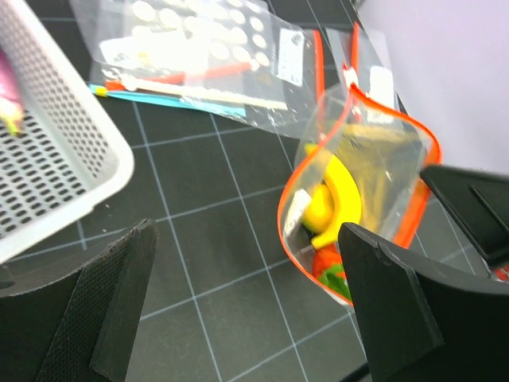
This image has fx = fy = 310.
Please report the distance between the fingertips and the banana.
A. 26.1 cm
B. 18.2 cm
Answer: A
Determine the axial distance between the fingertips and the yellow-green fruit.
A. 8.3 cm
B. 31.6 cm
C. 16.2 cm
Answer: C
Report fingertip-to-eggplant range.
A. 51.0 cm
B. 35.4 cm
C. 73.5 cm
D. 24.6 cm
Answer: B
Align with the yellow-green fruit: left or right?
A. right
B. left
Answer: A
